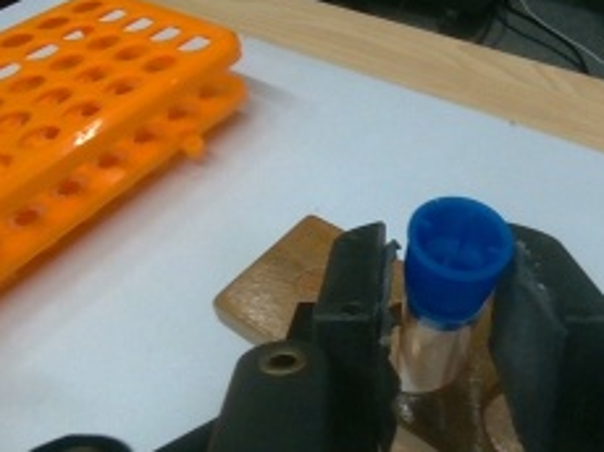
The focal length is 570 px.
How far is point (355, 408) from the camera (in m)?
0.078
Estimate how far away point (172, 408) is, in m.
0.206
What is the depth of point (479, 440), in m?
0.106
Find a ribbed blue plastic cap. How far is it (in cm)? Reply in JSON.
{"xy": [460, 237], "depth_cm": 7.9}
